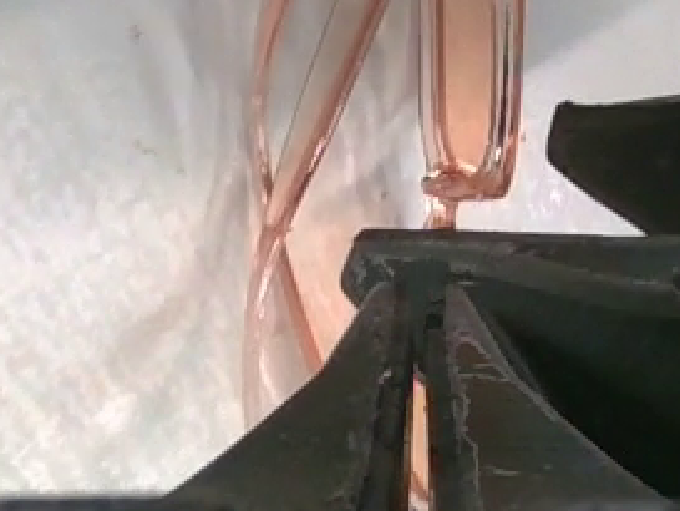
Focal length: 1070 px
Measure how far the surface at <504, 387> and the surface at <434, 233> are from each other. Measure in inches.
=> My estimate is 3.1 inches.
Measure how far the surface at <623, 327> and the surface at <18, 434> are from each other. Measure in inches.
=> My estimate is 4.8 inches.
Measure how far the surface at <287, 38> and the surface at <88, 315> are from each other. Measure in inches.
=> My estimate is 2.5 inches.
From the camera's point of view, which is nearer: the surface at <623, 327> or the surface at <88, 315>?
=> The surface at <623, 327>.
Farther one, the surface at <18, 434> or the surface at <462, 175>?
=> The surface at <462, 175>, I'd say.
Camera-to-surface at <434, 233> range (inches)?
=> Approximately 7.1 inches.
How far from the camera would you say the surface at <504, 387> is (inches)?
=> It's about 4.1 inches away.
